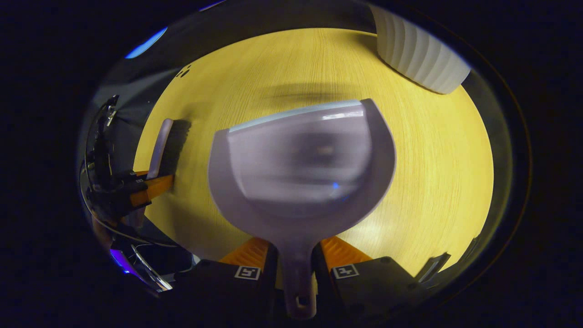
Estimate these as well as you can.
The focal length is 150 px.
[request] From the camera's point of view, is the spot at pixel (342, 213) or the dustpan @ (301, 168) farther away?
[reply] The dustpan @ (301, 168).
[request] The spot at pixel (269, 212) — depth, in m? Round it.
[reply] Around 0.15m.
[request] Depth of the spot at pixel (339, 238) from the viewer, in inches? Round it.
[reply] Around 4in.
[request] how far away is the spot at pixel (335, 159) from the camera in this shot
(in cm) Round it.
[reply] Around 15cm.
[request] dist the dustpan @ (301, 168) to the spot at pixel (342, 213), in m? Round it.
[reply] Around 0.07m.
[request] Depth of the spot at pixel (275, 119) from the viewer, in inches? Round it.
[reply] Around 6in.
